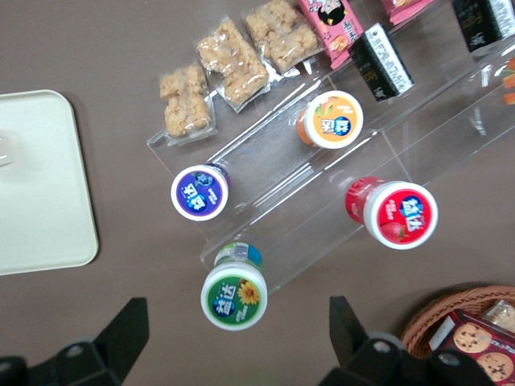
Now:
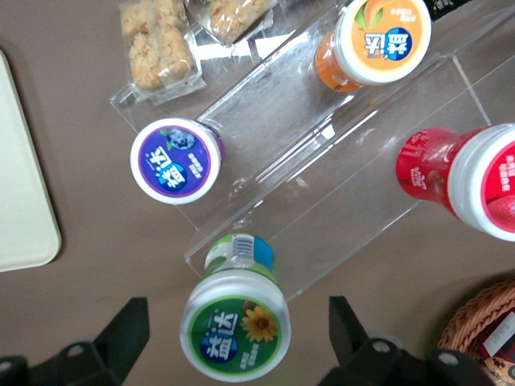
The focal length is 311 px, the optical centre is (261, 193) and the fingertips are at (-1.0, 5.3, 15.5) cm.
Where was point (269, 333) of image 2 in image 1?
[254, 299]
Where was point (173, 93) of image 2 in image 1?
[193, 138]
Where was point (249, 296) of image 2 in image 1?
[243, 276]
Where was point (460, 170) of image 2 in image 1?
[368, 206]
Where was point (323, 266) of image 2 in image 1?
[295, 269]
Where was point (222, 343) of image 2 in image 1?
[226, 304]
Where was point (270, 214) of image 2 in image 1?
[261, 230]
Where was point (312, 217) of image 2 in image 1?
[289, 233]
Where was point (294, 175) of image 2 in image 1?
[279, 203]
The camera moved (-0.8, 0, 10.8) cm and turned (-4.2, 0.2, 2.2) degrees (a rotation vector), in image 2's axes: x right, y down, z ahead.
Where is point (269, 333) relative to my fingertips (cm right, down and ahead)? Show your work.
Match in image 1: (254, 299)
Lens distortion: small
Without the rotation = (254, 299) rotated by (4.2, -0.2, -2.2) degrees = (257, 274)
Disparity in y = 274 − 333 = -59 px
Pixels from centre = 274 − 193 = 81 px
Depth = (focal length × move down − pixels from centre × move ahead) / disparity = (311 × 0 − 81 × 10.8) / (-59) = (0 − 874.8) / (-59) = -874.8 / (-59) = 14.8 cm
Right of the camera = (x − centre x) × depth / focal length = (269 − 261) × 14.8 / 311 = 0.4 cm
Down from the camera = (y − centre y) × depth / focal length = (333 − 193) × 14.8 / 311 = 6.7 cm
From the fingertips = (right, down, depth) − fingertips = (0.4, 6.7, 14.8) − (-1.0, 5.3, 15.5) = (1.4, 1.4, -0.7) cm
Between the fingers? maybe
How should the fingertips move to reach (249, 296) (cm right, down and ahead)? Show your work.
Match in image 1: (243, 276)
Lens distortion: small
Without the rotation = (243, 276) rotated by (4.2, -0.2, -2.2) degrees = (245, 253)
Disparity in y = 253 − 296 = -43 px
Pixels from centre = 253 − 193 = 60 px
Depth = (focal length × move down − pixels from centre × move ahead) / disparity = (311 × 0 − 60 × 10.8) / (-43) = (0 − 648) / (-43) = -648 / (-43) = 15.1 cm
Right of the camera = (x − centre x) × depth / focal length = (249 − 261) × 15.1 / 311 = -0.6 cm
Down from the camera = (y − centre y) × depth / focal length = (296 − 193) × 15.1 / 311 = 5.0 cm
From the fingertips = (right, down, depth) − fingertips = (-0.6, 5.0, 15.1) − (-1.0, 5.3, 15.5) = (0.4, -0.3, -0.4) cm
Between the fingers? yes
